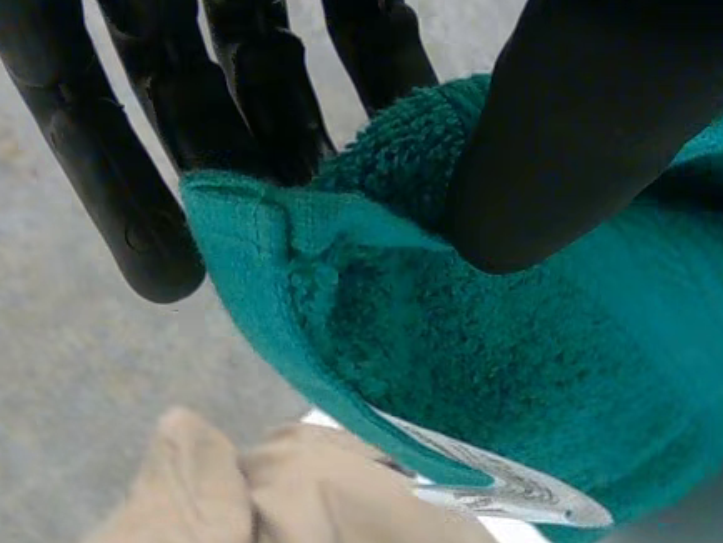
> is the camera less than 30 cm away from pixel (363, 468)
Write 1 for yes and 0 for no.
0
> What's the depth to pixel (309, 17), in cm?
~72.1 cm.
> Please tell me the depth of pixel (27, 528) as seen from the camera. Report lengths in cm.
~64.2 cm.
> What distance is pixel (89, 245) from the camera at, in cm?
~65.2 cm.
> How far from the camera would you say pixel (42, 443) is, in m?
~0.644 m.
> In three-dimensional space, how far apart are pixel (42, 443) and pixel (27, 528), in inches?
~3.5 in.
